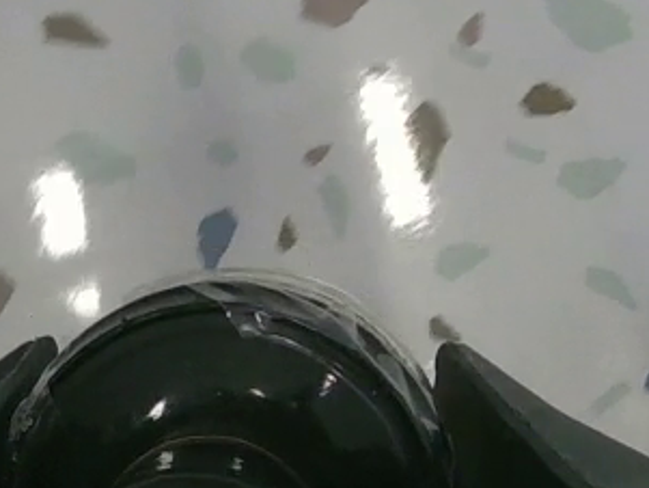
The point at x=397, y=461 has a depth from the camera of 9.9 cm.
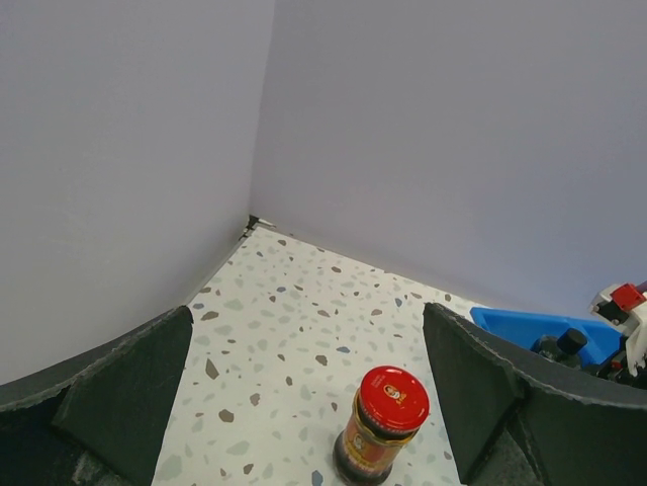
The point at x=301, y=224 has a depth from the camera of 78.7 cm.
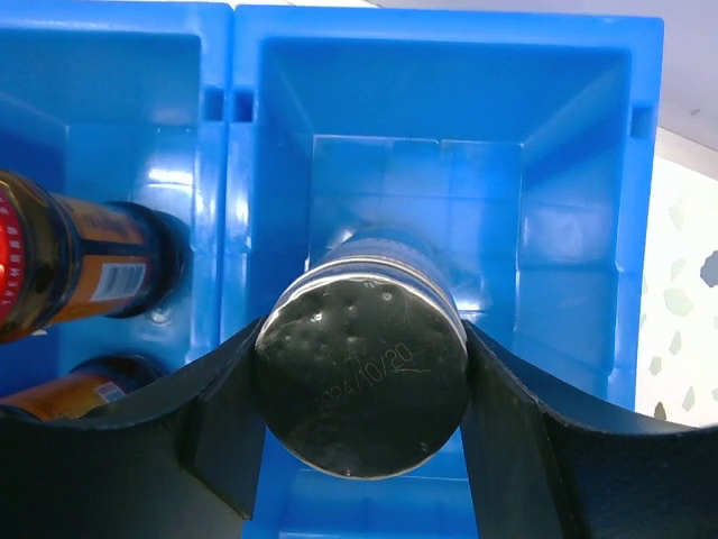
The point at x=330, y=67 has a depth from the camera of 17.6 cm.
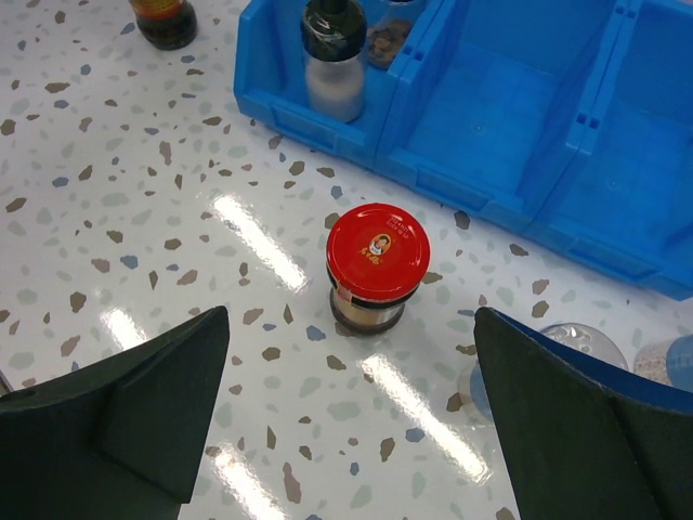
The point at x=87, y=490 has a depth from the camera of 7.4 cm.
